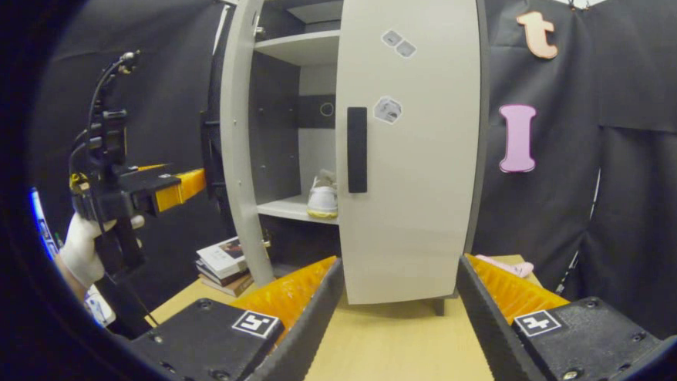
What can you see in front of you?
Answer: I see a pale cabinet with a black handle and a shoe on an inside shelf, with black curtains around it, a few books to the left, and my orange-and-black gripper fingers in the foreground.
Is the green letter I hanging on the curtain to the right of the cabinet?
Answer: The letter I there is pink, not green.
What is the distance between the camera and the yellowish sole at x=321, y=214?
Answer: As far as I can tell, the yellowish sole at x=321, y=214 is 0.536 m from the camera.
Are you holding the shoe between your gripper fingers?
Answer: No, it's on a cabinet shelf.
